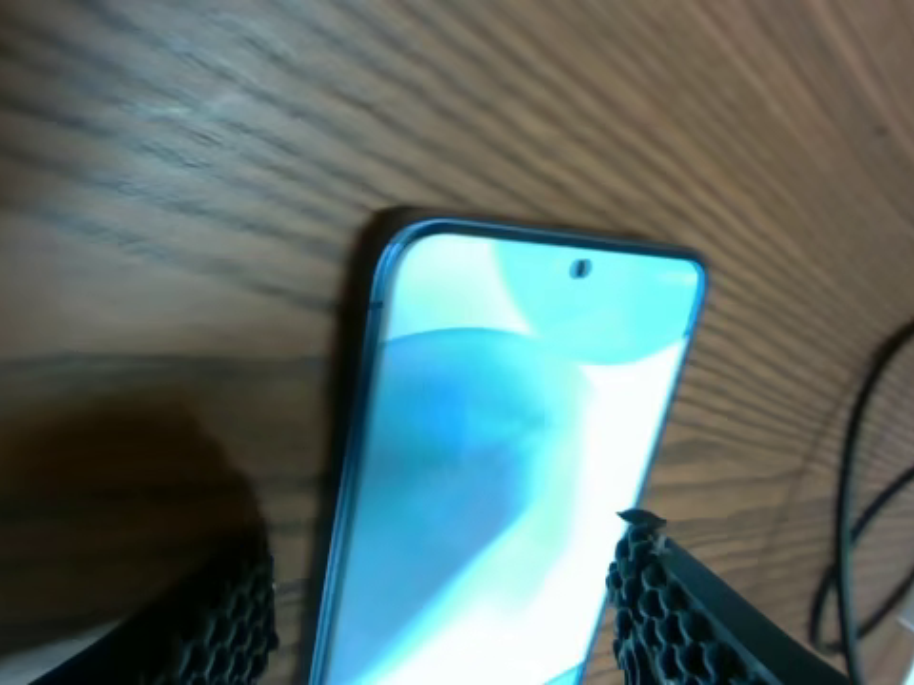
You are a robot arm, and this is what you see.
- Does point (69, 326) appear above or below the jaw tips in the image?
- above
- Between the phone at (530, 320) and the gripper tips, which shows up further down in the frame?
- the gripper tips
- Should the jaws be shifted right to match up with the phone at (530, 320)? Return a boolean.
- true
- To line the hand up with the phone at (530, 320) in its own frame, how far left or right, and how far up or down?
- right: 1.8 cm, up: 3.1 cm
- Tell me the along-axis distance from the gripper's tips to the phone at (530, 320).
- 2.1 cm
